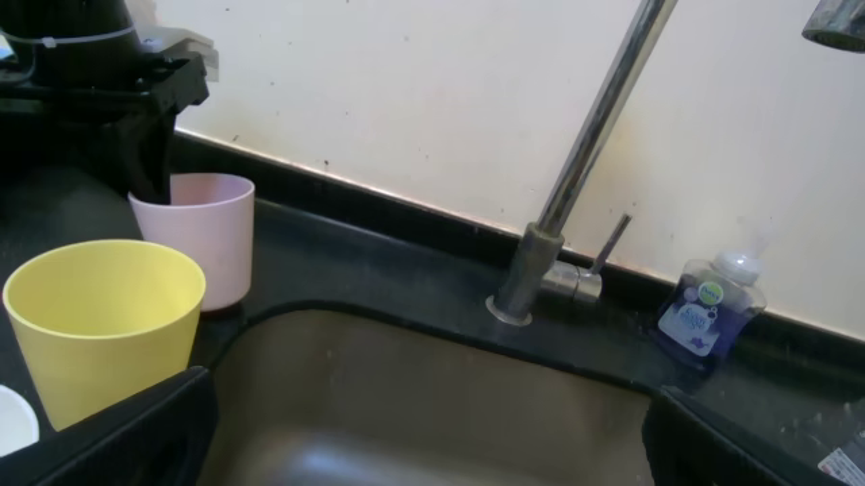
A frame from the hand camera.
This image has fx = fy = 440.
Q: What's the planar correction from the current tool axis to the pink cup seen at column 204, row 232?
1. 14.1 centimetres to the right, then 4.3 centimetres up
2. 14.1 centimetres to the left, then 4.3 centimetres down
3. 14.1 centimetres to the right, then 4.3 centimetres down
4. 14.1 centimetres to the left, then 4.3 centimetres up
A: 2
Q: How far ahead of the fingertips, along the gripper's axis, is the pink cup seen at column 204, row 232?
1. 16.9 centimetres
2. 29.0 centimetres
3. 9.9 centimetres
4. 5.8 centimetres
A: 1
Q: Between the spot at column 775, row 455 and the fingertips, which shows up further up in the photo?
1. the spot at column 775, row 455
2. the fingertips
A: 2
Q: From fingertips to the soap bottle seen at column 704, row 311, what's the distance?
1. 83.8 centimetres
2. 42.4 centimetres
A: 2
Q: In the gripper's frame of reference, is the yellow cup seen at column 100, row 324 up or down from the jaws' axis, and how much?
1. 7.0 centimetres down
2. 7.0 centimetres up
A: 1
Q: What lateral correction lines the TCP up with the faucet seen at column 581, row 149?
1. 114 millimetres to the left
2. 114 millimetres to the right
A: 2
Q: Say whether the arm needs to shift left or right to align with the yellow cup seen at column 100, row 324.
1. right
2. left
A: 2
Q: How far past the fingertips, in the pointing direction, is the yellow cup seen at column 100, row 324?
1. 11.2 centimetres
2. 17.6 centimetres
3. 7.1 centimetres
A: 1
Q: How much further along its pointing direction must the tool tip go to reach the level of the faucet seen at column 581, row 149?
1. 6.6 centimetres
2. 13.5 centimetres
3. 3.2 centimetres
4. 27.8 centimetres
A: 4
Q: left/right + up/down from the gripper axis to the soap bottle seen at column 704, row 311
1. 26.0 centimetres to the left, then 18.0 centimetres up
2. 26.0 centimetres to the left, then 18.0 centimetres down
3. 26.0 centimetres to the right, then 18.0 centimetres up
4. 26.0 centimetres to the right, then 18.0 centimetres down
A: 4
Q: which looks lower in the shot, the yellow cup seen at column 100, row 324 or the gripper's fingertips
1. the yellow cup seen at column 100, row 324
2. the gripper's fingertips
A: 2
